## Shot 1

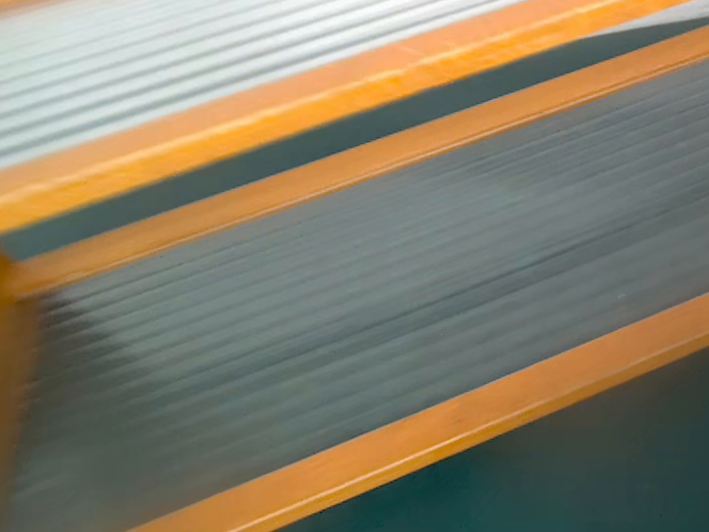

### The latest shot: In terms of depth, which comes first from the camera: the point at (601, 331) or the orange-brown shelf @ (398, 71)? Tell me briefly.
Closer: the orange-brown shelf @ (398, 71)

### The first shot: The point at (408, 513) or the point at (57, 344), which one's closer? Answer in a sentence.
It looks like the point at (408, 513) is nearer.

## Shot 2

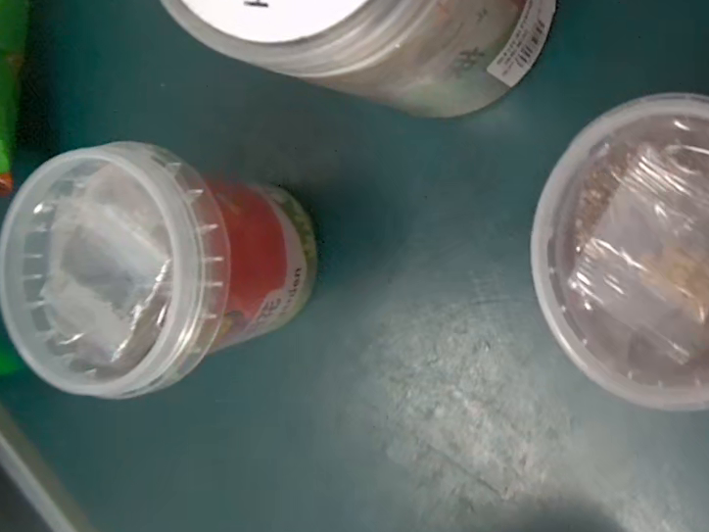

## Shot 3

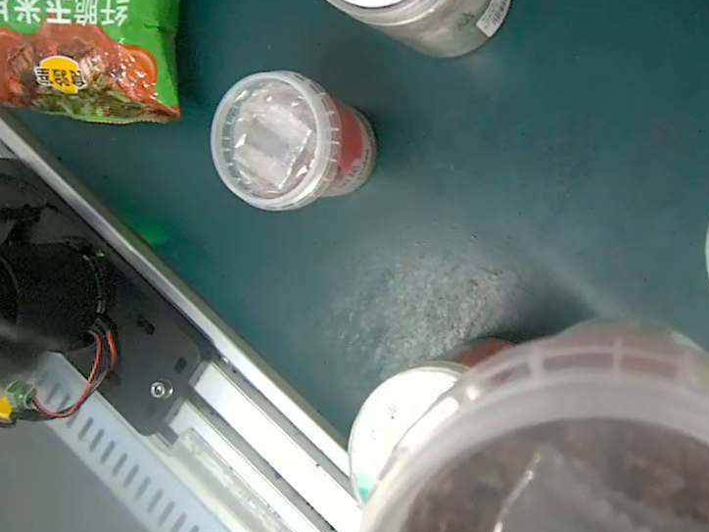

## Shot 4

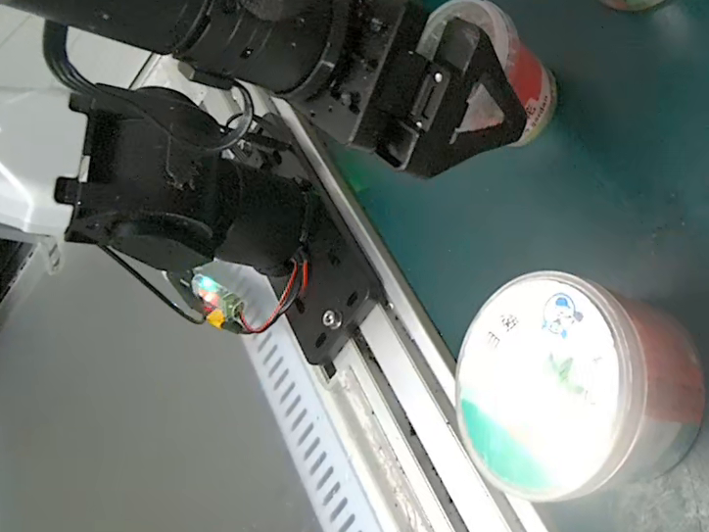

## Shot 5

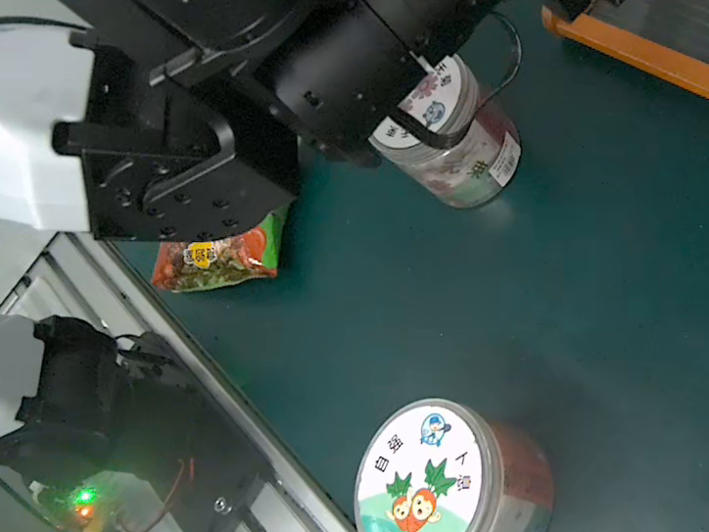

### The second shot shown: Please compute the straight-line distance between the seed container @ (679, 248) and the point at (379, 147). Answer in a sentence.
I get 13.6 cm.

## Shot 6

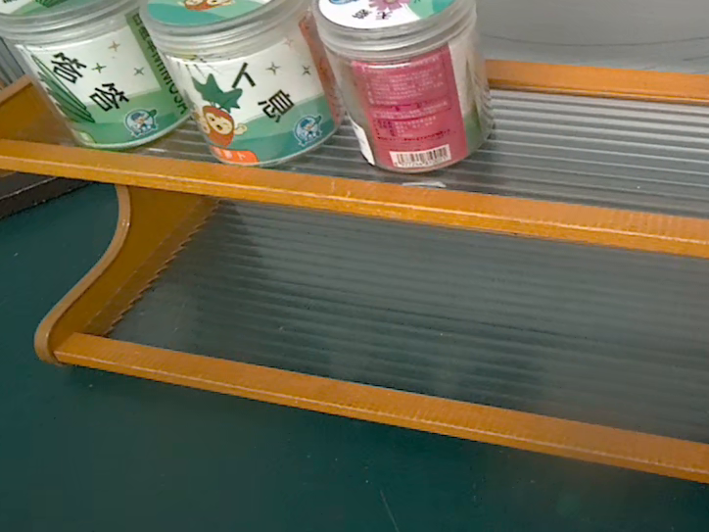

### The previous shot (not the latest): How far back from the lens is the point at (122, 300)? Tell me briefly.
73.5 cm from the camera.

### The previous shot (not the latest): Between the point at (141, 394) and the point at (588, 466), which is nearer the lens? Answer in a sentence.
It's the point at (588, 466).

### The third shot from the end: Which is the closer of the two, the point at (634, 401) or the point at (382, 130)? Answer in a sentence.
The point at (634, 401) is closer to the camera.

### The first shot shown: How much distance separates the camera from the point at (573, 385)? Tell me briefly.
About 27.5 cm.

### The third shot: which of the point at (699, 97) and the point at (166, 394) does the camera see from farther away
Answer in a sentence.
That would be the point at (166, 394).

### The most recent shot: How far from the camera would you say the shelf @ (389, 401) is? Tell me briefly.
Roughly 46.9 cm.

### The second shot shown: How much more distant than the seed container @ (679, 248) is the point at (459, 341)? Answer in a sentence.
The point at (459, 341) is 9.9 cm farther back.

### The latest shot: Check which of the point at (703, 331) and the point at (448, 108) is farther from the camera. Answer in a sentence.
The point at (703, 331) is the farther one.

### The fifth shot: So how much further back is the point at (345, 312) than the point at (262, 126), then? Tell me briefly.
Around 26.4 cm deeper.

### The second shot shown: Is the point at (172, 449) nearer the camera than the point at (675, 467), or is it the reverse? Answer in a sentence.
The point at (675, 467) is nearer.

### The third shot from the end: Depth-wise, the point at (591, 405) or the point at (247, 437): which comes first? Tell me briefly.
The point at (591, 405), I think.

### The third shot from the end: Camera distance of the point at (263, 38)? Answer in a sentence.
The camera is 27.2 cm from the point at (263, 38).

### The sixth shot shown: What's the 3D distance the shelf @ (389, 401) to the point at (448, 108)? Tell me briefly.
roughly 19.4 cm

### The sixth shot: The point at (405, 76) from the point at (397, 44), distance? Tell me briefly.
Around 1.8 cm, point to point.

